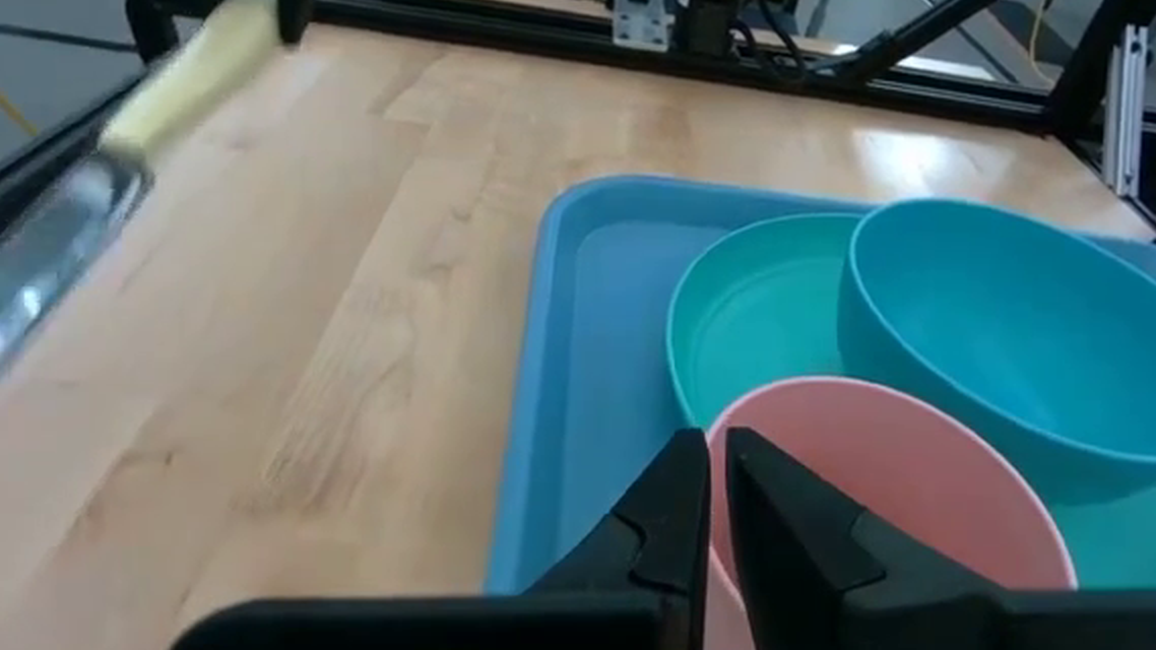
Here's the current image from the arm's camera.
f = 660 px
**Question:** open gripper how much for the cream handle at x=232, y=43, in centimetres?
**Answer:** Roughly 1.9 cm

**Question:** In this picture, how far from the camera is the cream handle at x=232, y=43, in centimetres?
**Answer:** Roughly 21.8 cm

